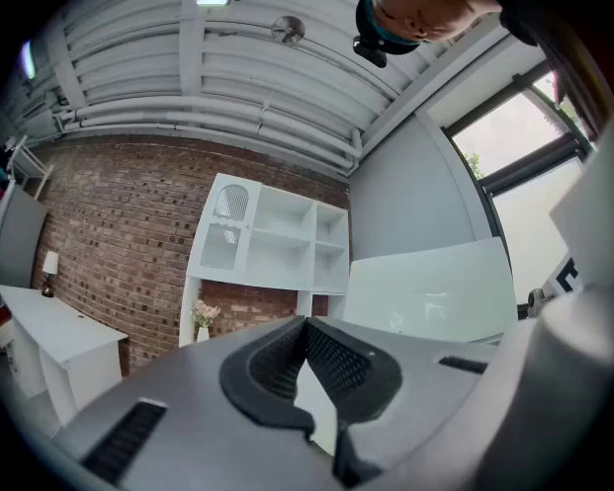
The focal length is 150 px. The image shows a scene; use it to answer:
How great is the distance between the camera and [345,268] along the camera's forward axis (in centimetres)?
106.2

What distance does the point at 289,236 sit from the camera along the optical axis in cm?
93.2

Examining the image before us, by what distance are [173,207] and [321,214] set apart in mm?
1203

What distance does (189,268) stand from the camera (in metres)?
0.634

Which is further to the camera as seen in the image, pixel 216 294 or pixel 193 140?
pixel 193 140

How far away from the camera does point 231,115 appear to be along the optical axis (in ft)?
3.220

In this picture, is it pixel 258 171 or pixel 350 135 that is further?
pixel 350 135

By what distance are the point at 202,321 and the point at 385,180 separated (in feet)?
6.093

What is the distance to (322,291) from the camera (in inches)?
36.25

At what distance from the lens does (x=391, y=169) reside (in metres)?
1.268

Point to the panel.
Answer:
(429, 291)

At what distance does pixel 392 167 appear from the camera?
1257 millimetres

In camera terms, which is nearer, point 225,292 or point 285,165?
point 225,292

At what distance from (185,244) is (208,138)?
1126 mm

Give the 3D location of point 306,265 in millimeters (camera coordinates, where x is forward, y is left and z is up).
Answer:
(1000, 7, -134)

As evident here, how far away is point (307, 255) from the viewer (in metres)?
1.001

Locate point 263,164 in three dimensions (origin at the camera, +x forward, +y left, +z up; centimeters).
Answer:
(136.8, 43.8, 82.2)

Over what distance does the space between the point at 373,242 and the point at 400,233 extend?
0.956 feet
